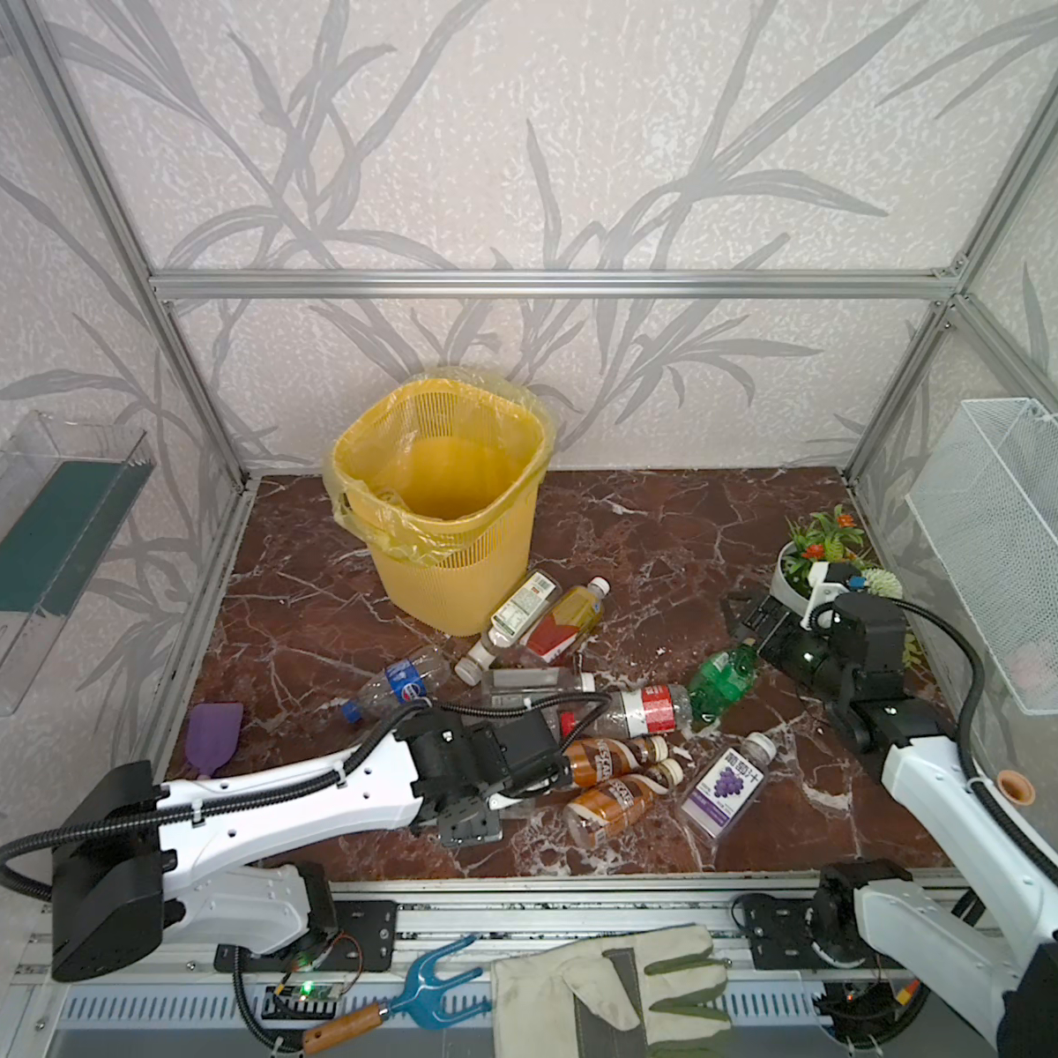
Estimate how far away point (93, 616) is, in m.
0.870
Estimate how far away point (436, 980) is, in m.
0.725
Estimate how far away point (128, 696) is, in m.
0.944
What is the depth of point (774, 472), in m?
1.247
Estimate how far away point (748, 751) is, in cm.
87.5
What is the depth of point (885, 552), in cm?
116.6
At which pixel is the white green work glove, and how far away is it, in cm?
(629, 991), 70.7 cm
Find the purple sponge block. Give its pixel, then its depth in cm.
(211, 727), 91.2 cm
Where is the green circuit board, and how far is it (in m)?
(324, 997), 0.715 m
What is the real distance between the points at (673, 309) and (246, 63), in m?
0.650
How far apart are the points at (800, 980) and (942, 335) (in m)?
0.919
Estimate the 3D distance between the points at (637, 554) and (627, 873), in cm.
50.3
